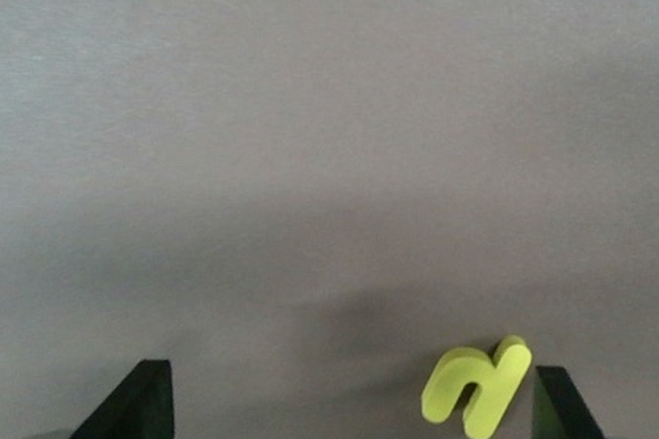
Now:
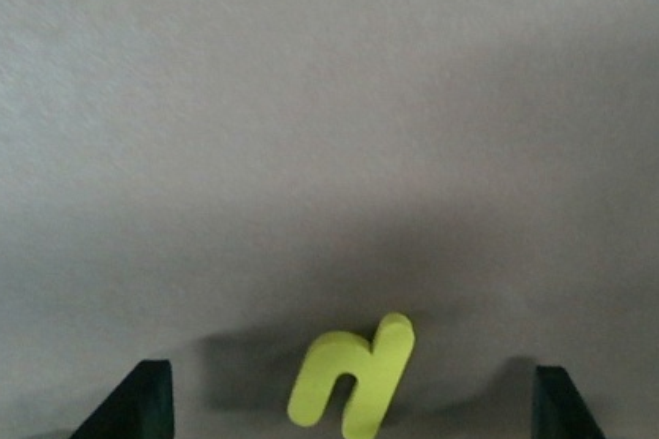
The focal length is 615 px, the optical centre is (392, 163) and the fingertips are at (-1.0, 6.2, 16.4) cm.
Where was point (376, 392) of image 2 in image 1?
[497, 399]
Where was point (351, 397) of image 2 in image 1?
[474, 401]
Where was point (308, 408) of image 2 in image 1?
[439, 408]
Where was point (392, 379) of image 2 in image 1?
[511, 389]
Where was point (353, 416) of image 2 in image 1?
[475, 417]
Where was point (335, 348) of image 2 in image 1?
[465, 361]
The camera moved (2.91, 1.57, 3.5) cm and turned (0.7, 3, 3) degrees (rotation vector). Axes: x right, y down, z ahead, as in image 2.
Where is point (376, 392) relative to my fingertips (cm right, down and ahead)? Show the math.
In image 1: (497, 399)
Lens distortion: small
Corrected for the turn = (497, 399) rotated by (-0.7, -3, -3) degrees = (477, 401)
Parallax in x = 477 − 376 = 101 px
Pixels from centre = 477 − 392 = 85 px
Depth = (focal length × move right − pixels from centre × move ahead) ÷ parallax = (615 × 2.91 − 85 × 3.5) ÷ 101 = (1789.65 − 297.5) ÷ 101 = 1492.15 ÷ 101 = 14.8 cm
Right of the camera = (x − centre x) × depth ÷ focal length = (376 − 392) × 14.8 ÷ 615 = -0.4 cm
Down from the camera = (y − centre y) × depth ÷ focal length = (392 − 163) × 14.8 ÷ 615 = 5.5 cm
Offset = (right, down, depth) − fingertips = (-0.4, 5.5, 14.8) − (-1.0, 6.2, 16.4) = (0.6, -0.7, -1.6) cm
Between the fingers? yes
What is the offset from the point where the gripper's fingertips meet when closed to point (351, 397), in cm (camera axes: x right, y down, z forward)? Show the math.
In image 1: (474, 401)
Lens distortion: small
Corrected for the turn = (474, 401) rotated by (-0.7, -3, -3) degrees = (454, 404)
Parallax in x = 454 − 351 = 103 px
Pixels from centre = 454 − 392 = 62 px
Depth = (focal length × move right − pixels from centre × move ahead) ÷ parallax = (615 × 2.91 − 62 × 3.5) ÷ 103 = (1789.65 − 217) ÷ 103 = 1572.65 ÷ 103 = 15.3 cm
Right of the camera = (x − centre x) × depth ÷ focal length = (351 − 392) × 15.3 ÷ 615 = -1.0 cm
Down from the camera = (y − centre y) × depth ÷ focal length = (397 − 163) × 15.3 ÷ 615 = 5.8 cm
Offset = (right, down, depth) − fingertips = (-1.0, 5.8, 15.3) − (-1.0, 6.2, 16.4) = (0.0, -0.4, -1.1) cm
Between the fingers? yes
